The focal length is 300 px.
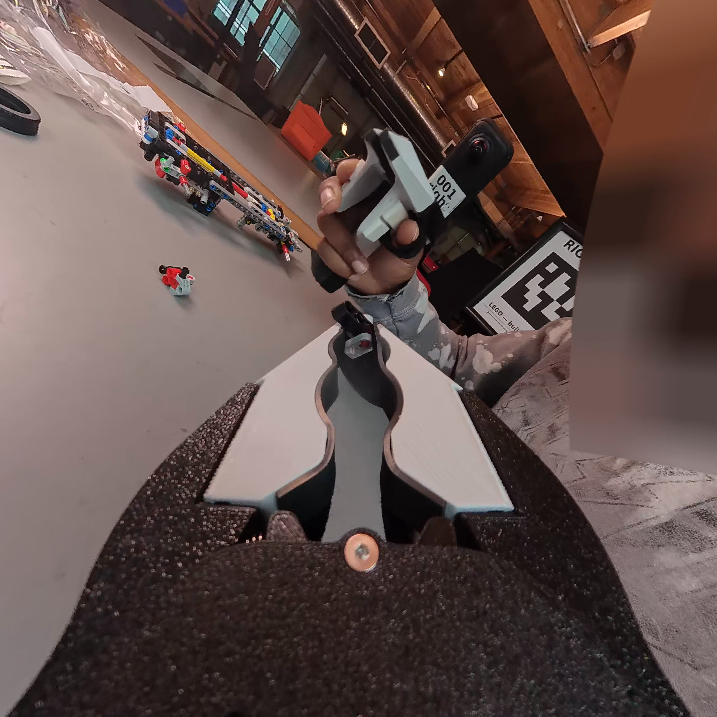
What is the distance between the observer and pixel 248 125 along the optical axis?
3.184ft

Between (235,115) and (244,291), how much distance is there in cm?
90.3

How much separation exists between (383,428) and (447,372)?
15.8cm

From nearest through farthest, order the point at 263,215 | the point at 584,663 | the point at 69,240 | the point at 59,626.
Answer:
the point at 584,663
the point at 59,626
the point at 69,240
the point at 263,215

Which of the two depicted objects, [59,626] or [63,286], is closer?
[59,626]

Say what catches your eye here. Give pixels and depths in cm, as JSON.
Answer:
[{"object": "grey tabletop", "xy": [97, 368], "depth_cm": 16.3}, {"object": "long partly built lego chassis", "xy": [217, 186], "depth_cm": 35.1}]

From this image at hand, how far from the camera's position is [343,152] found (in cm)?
472.3

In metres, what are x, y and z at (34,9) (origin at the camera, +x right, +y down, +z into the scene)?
(-0.351, -0.378, 0.326)

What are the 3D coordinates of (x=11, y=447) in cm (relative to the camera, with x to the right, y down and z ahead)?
(-13.8, 3.5, 12.0)

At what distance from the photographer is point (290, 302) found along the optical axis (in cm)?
39.6

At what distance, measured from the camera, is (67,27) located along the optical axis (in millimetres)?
364

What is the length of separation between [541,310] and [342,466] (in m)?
0.690

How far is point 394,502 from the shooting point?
0.075 metres

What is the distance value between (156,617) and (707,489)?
295mm

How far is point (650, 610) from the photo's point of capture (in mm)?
175

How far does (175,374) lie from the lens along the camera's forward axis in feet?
0.647

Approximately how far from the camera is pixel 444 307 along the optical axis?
46.80 inches

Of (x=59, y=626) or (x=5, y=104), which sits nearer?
(x=59, y=626)
